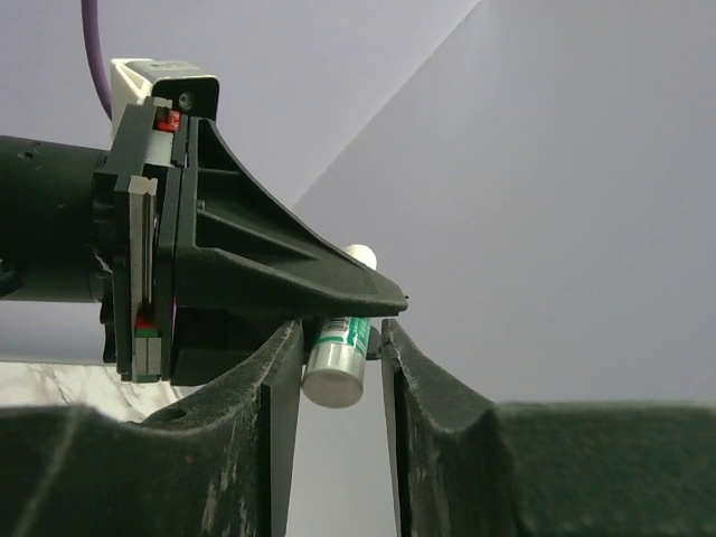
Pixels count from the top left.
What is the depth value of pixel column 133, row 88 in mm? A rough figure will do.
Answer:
187
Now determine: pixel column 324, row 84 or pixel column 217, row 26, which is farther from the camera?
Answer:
pixel column 324, row 84
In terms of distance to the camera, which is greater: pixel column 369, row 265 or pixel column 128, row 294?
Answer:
pixel column 369, row 265
